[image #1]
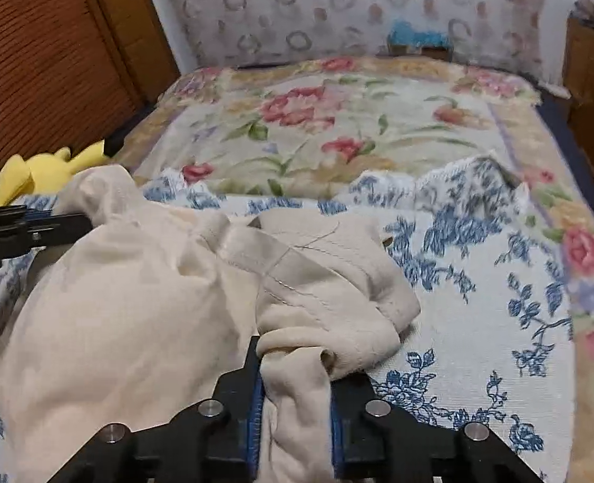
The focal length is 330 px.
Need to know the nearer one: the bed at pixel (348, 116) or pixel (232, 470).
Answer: pixel (232, 470)
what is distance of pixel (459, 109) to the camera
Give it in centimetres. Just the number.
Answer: 76.5
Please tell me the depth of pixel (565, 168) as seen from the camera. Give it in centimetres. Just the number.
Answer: 55.8
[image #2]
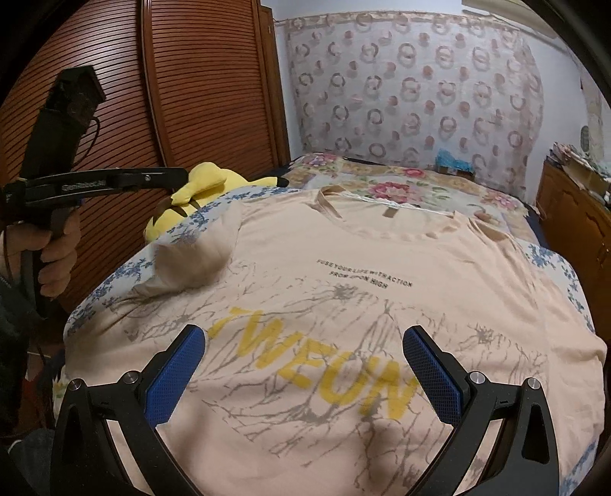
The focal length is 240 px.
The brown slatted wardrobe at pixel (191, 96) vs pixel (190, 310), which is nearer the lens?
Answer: pixel (190, 310)
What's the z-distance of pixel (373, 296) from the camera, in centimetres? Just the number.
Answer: 23.1
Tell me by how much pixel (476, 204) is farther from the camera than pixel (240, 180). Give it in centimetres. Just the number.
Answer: 12.5
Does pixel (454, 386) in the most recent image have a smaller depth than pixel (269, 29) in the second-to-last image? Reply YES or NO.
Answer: YES
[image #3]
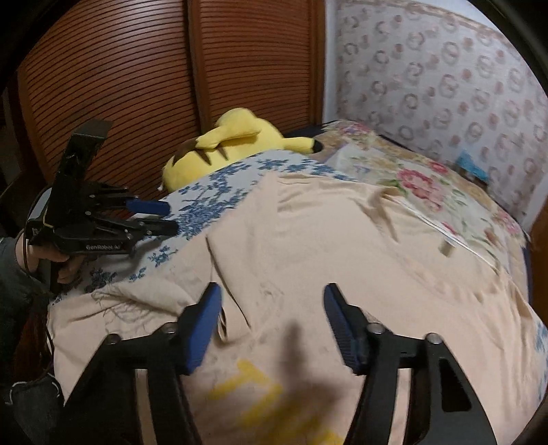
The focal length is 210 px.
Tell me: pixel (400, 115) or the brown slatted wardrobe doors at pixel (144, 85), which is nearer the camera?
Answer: brown slatted wardrobe doors at pixel (144, 85)
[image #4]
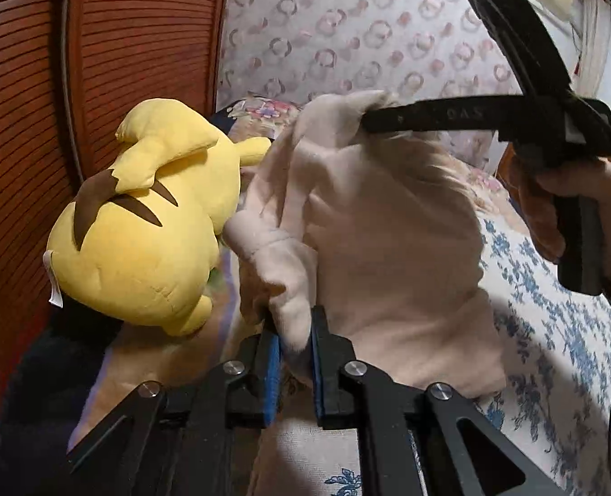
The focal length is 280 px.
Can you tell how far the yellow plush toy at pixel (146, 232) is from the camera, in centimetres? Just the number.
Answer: 27.9
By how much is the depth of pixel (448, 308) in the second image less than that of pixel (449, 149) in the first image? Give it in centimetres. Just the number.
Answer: 44.4
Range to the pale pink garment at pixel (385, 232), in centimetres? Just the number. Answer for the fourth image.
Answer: 13.2
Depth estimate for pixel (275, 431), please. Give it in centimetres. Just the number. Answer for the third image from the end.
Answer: 14.0
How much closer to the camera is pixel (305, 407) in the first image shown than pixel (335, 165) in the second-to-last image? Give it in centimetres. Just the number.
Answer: 73.1
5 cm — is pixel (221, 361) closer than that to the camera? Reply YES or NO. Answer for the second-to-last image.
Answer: NO
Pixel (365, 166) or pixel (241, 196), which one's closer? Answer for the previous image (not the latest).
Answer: pixel (241, 196)
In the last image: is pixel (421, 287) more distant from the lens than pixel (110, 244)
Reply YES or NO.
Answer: NO
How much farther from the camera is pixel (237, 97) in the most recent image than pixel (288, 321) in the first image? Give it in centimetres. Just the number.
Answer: 165.8
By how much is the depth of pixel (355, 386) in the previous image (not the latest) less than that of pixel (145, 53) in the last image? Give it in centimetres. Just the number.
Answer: 37.4
